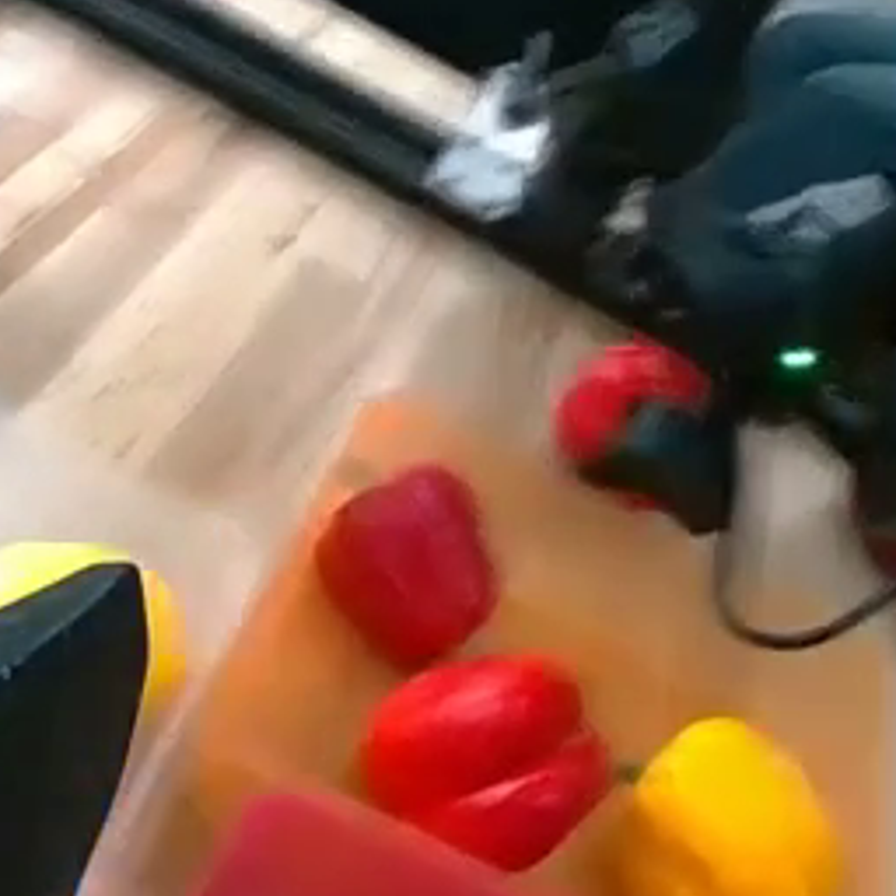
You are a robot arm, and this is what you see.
Check whether the width of the red pepper at pixel [484, 764] is under 0.15 m. -> Yes
What depth does the camera see the red pepper at pixel [484, 764] at? -> 0.369 m
